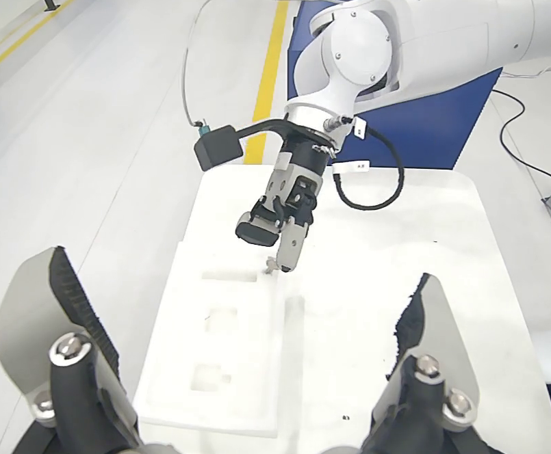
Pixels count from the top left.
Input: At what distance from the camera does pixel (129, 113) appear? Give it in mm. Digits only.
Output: 2077
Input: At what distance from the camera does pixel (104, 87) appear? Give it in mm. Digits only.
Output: 2314
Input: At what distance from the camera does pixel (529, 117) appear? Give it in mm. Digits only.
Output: 1935
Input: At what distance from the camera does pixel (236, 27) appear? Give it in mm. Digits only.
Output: 2840
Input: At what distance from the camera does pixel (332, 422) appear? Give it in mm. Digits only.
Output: 429
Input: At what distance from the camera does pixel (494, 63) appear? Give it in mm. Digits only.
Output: 369
